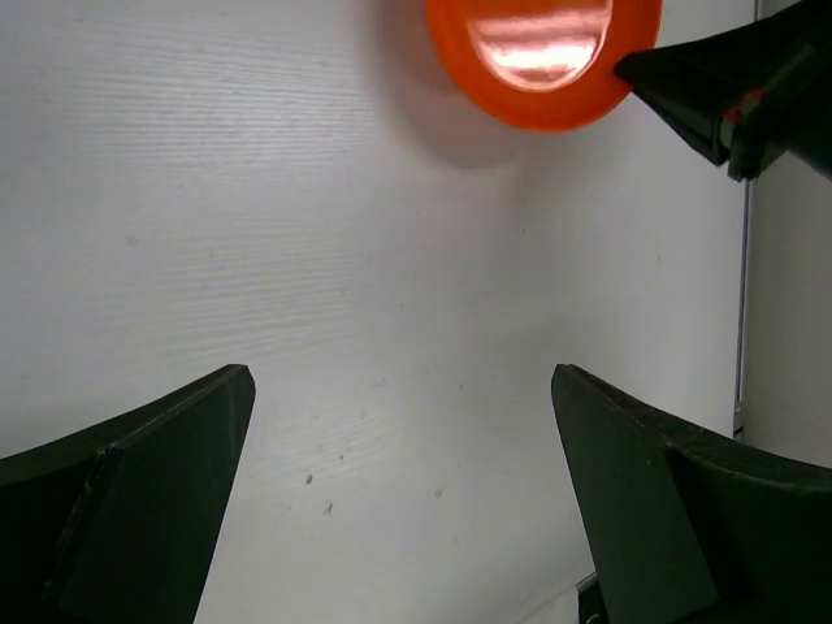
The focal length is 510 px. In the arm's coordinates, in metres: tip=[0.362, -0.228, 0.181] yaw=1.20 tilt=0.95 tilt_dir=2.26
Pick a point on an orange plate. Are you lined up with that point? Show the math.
Orange plate: at (536, 61)
Going straight down, the gripper lands at: (244, 326)
Error right in the image ≈ 0.168 m
Error up in the image ≈ 0.159 m
Image right, in the arm's axes = (cos(yaw), sin(yaw)) = (cos(1.20), sin(1.20)) = (0.362, 0.932)
Image up, in the arm's axes = (-sin(yaw), cos(yaw)) = (-0.932, 0.362)
Move = error right × image right + error up × image up = 0.168 × (0.362, 0.932) + 0.159 × (-0.932, 0.362) = (-0.087, 0.214) m
Goal = tip + move = (0.362, -0.228) + (-0.087, 0.214) = (0.275, -0.014) m
Length of the move = √((-0.087)² + 0.214²) = 0.231 m
Lined up (within 0.02 m)? 0.231 ≥ 0.02, so no
